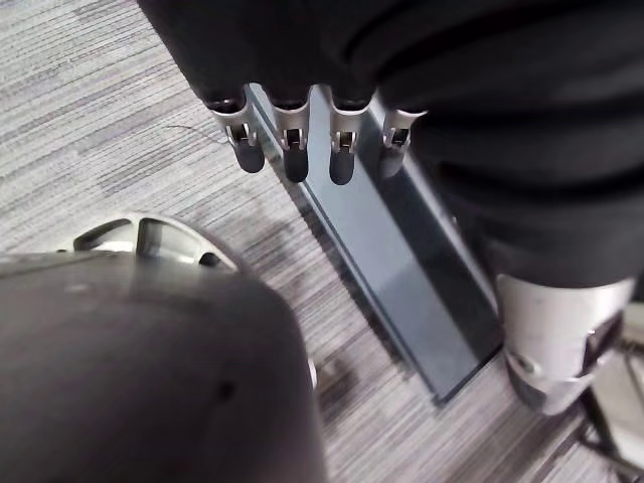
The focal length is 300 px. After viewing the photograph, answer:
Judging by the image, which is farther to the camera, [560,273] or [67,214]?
[67,214]

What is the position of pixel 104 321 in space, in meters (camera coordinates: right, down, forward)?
(-0.119, 0.037, 0.160)

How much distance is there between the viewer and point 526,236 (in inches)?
2.93

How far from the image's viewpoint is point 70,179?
1.576 feet

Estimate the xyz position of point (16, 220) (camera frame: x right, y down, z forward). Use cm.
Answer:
(-47.8, -4.5, 46.0)

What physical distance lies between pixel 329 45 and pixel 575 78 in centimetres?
4.6

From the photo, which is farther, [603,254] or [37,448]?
[37,448]

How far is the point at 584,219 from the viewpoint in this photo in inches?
2.50

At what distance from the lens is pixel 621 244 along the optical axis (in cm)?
6.7

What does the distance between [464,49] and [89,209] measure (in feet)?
1.957

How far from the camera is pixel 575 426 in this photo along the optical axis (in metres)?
0.762

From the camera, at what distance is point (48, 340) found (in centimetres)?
14.3

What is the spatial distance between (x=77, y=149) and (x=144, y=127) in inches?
4.11

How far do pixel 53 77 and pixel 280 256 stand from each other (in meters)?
0.453

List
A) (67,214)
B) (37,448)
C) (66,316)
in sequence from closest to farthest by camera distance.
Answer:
(37,448) → (66,316) → (67,214)

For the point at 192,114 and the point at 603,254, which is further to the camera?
the point at 192,114

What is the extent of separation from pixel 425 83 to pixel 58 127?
63.1 cm

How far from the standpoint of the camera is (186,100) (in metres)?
0.526

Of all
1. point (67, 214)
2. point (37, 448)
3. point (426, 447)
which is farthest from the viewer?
point (426, 447)

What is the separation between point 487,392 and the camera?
27.05 inches

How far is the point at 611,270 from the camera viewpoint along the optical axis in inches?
2.88

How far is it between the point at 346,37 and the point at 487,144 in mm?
36

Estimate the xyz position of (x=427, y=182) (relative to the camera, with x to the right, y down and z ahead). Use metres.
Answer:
(0.157, -0.111, 0.504)
